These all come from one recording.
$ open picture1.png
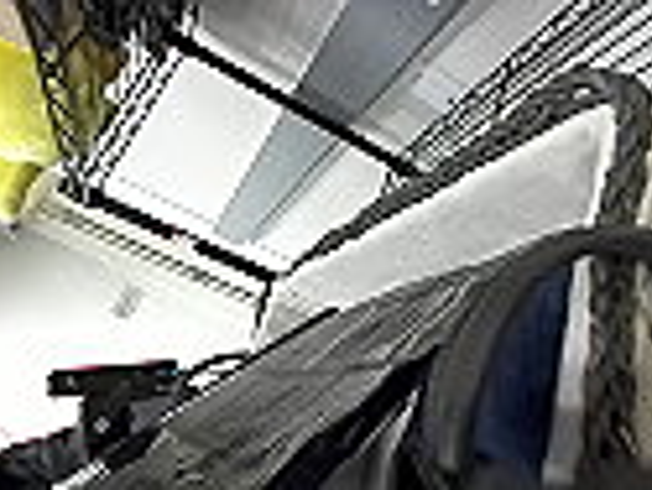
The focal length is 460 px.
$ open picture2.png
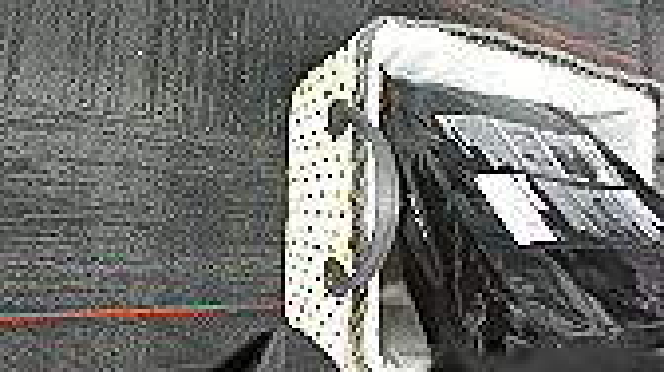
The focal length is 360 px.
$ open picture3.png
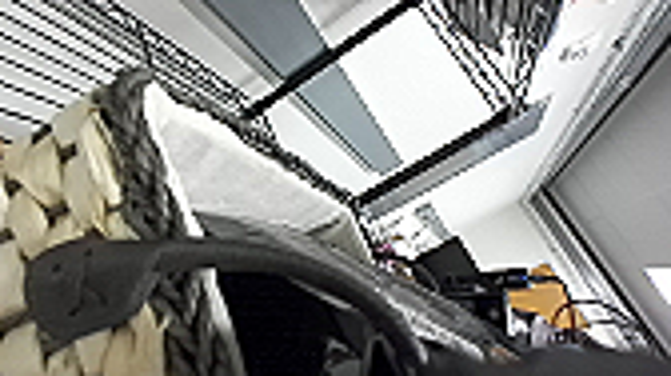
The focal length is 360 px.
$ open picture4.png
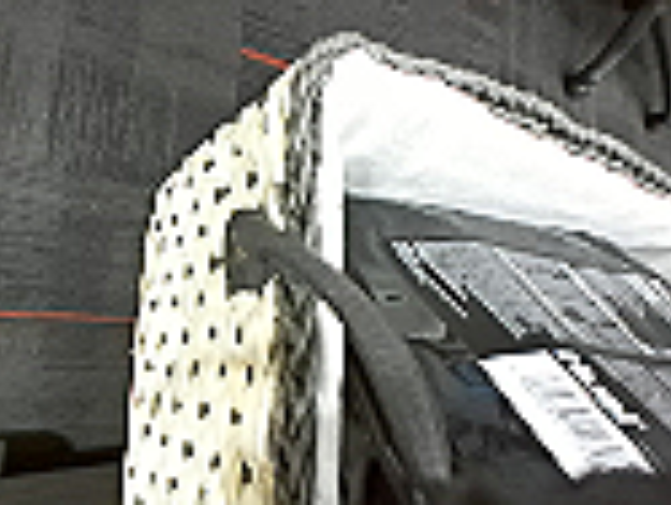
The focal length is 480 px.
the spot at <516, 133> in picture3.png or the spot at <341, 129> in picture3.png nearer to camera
the spot at <341, 129> in picture3.png

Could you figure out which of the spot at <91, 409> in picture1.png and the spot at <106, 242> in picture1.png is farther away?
the spot at <106, 242> in picture1.png

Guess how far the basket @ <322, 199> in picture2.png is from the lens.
approximately 32.1 centimeters

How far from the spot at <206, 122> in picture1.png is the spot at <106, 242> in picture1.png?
approximately 201.4 centimeters

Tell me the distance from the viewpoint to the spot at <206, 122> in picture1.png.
approximately 111.5 centimeters

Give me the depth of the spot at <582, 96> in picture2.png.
approximately 40.4 centimeters

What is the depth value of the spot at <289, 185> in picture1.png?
approximately 118.7 centimeters

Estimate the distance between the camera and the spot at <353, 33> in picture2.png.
approximately 45.8 centimeters

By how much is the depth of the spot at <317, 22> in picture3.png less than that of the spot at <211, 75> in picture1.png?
19.0 centimeters

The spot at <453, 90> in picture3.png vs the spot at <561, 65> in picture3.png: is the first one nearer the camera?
yes

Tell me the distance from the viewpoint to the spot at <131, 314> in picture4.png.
approximately 65.5 centimeters

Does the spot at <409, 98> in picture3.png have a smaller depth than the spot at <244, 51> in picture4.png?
no

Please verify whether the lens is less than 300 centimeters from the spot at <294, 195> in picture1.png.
yes

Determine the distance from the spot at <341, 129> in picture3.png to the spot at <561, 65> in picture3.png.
approximately 105.3 centimeters

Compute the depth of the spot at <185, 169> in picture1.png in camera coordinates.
approximately 137.6 centimeters

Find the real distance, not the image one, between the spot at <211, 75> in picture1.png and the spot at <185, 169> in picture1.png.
approximately 47.2 centimeters

